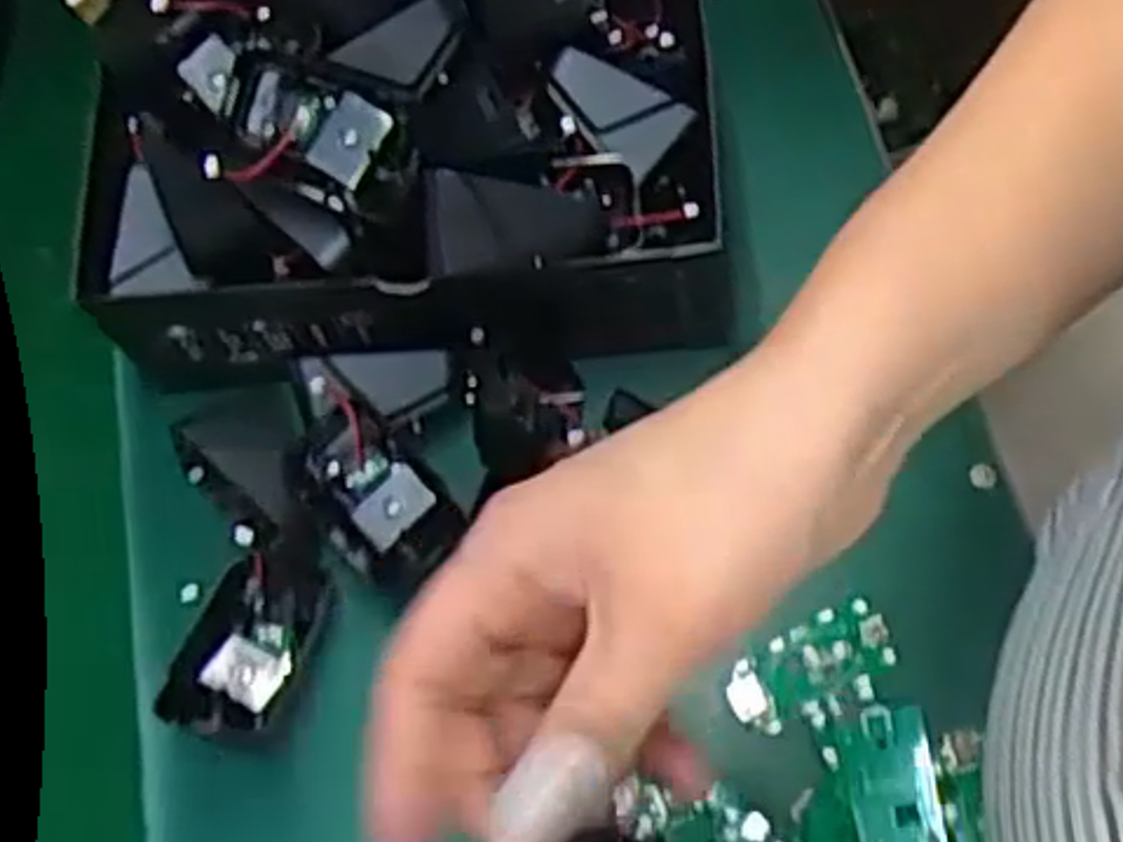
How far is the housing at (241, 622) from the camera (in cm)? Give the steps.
Edges: (290, 532), (203, 736)
Real span ≈ 8.2 cm
Apparent span = √((290 - 203)² + (736 - 532)²) = 222 px
Focal length ≈ 1360 px
Distance from the camera = focal length · real span / apparent span = 1360 · 8.2 / 222 = 50.2 cm
